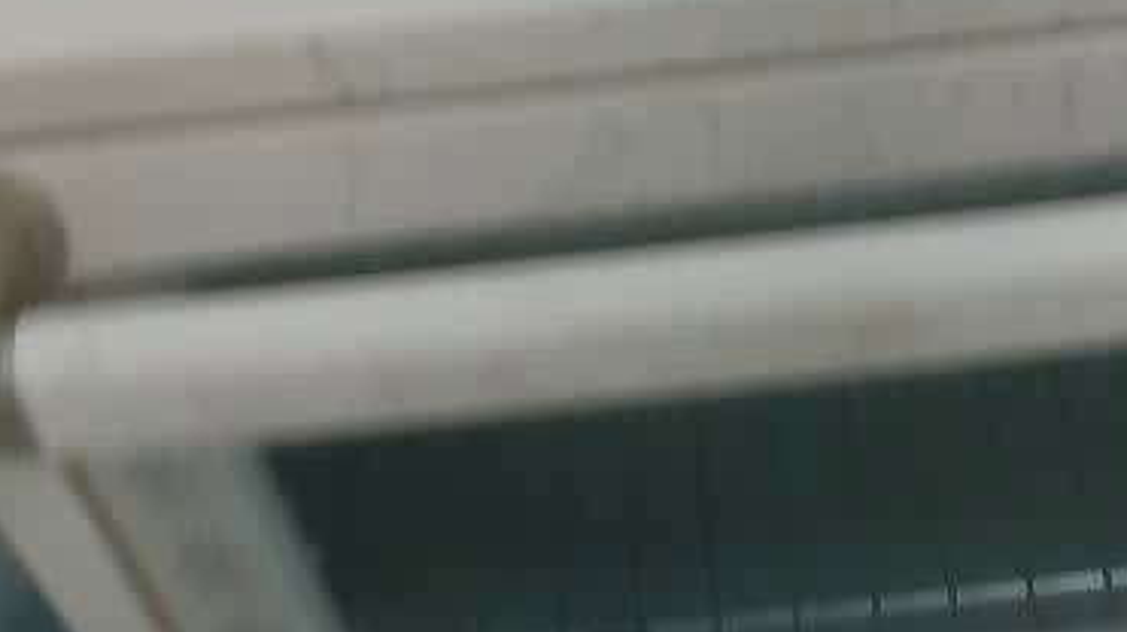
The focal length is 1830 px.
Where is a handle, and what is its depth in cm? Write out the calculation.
Location: (657, 323)
Edge pixels: (872, 226), (888, 372)
Span in the image = sqrt((888 - 872)**2 + (372 - 226)**2) = 147 px
Physical span ~ 2.4 cm
Depth = focal length * physical span / span in the image = 1830 * 2.4 / 147 = 29.9 cm
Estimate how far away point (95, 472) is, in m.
0.384
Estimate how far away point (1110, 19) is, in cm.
30.0
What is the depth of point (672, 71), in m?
0.300
